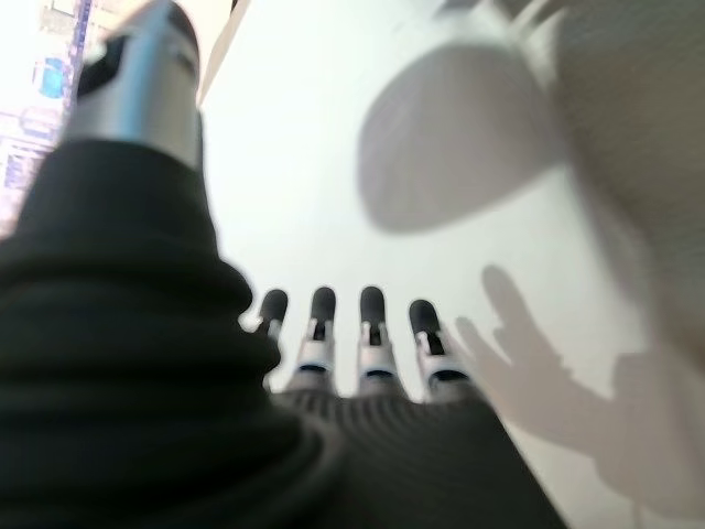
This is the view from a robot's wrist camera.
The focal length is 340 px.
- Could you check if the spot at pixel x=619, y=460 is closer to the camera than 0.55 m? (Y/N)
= Y.
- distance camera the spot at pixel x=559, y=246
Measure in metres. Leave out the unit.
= 0.266
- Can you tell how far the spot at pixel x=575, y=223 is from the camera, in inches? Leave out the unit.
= 10.5
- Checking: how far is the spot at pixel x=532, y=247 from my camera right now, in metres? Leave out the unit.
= 0.272
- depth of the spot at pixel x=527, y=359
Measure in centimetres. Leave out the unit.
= 26.1
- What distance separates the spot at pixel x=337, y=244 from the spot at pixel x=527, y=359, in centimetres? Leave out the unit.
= 20.6
